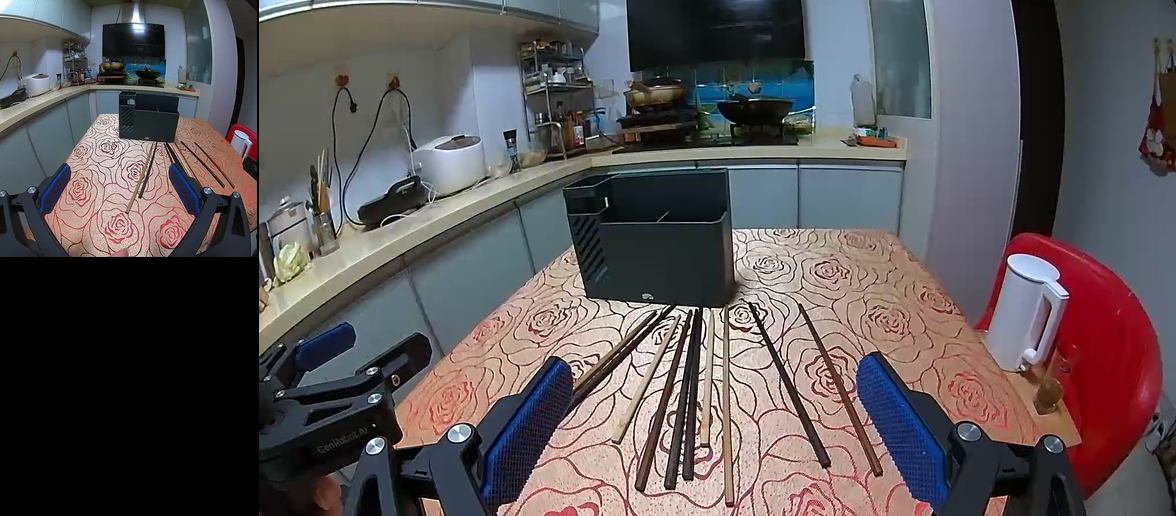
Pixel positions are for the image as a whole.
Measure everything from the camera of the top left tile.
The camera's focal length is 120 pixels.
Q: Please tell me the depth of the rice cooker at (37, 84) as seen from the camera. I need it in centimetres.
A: ~78.8 centimetres.
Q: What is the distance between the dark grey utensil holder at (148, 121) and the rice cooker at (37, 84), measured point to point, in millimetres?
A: ~1000 millimetres.
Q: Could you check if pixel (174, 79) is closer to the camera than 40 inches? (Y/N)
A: N.
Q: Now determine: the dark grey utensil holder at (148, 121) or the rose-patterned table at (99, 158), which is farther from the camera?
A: The dark grey utensil holder.
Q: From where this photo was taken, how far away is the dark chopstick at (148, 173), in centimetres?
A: ~29.2 centimetres.
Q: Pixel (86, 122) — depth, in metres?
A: ~1.264 metres.
